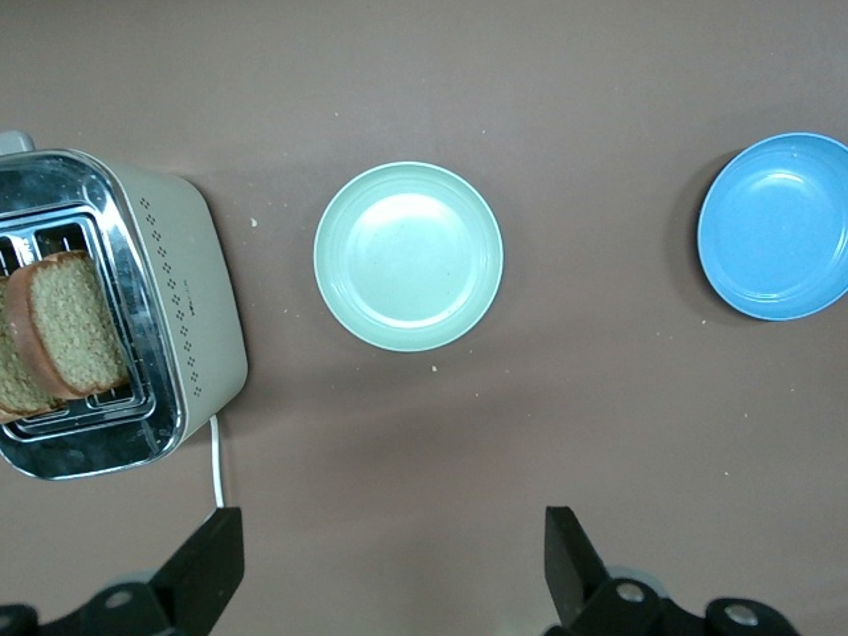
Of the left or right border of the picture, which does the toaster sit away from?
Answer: Right.
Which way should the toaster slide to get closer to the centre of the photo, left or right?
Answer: Right.
